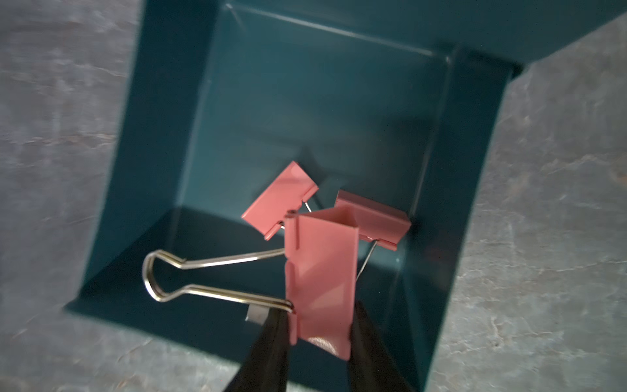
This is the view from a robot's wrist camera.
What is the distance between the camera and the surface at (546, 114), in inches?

6.3 in

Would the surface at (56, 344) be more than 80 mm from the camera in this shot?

yes

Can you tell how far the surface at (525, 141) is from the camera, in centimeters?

16.1 cm

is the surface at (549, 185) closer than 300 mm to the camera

yes

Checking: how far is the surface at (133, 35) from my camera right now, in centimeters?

17.6 cm

